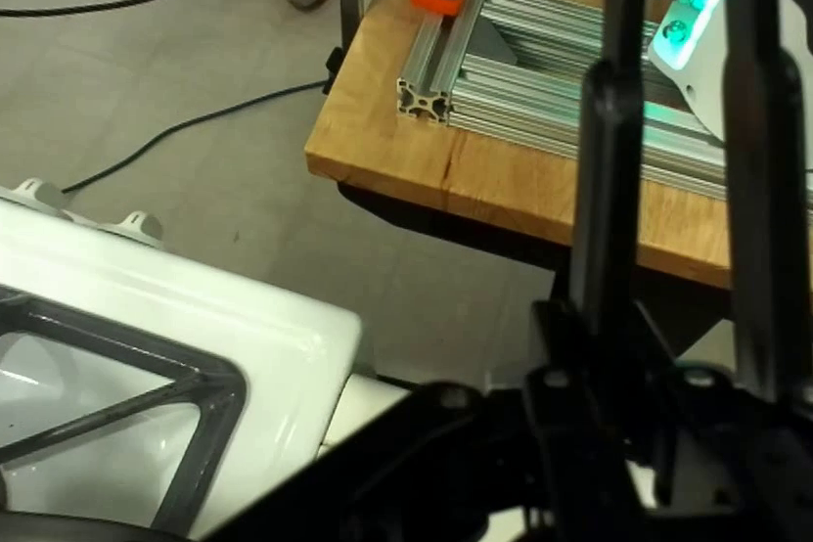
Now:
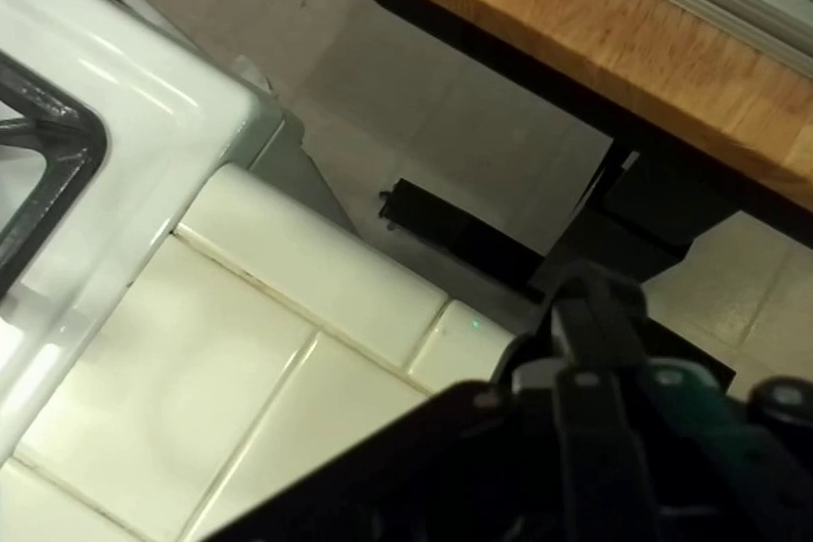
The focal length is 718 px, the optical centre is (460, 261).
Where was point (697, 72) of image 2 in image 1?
[673, 222]
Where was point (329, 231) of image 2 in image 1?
hidden
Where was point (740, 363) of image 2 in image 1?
hidden
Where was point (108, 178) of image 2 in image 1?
[254, 411]
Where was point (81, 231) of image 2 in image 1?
[244, 463]
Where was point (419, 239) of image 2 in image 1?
hidden
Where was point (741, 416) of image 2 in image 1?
on the gripper
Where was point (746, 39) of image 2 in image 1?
[700, 191]
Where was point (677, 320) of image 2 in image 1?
hidden
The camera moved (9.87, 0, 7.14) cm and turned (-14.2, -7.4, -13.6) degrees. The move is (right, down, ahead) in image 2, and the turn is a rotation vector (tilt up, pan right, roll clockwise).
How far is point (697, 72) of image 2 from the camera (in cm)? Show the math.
In image 1: (673, 222)
Lens distortion: small
With the camera's turn undone = (673, 222) rotated by (14.2, 7.4, 13.6) degrees = (814, 101)
Disparity in x = 814 - 697 = 117 px
Pixels from centre = 814 - 460 = 354 px
Depth = (focal length * move right - pixels from centre * move ahead) / disparity = (718 * 9.87 - 354 * 7.14) / 117 = (7086.66 - 2527.56) / 117 = 4559.1 / 117 = 39.0 cm
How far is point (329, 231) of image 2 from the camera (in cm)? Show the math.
In image 1: hidden, so can't triangulate
Estimated depth: about 33.0 cm
